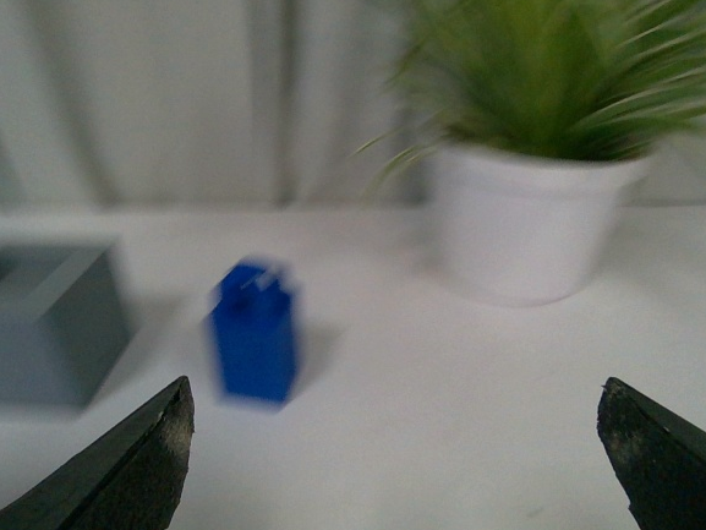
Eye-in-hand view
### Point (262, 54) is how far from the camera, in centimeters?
Somewhere near 51.0 cm.

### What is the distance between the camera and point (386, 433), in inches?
Looks like 11.4 in.

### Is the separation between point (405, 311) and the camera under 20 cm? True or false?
false

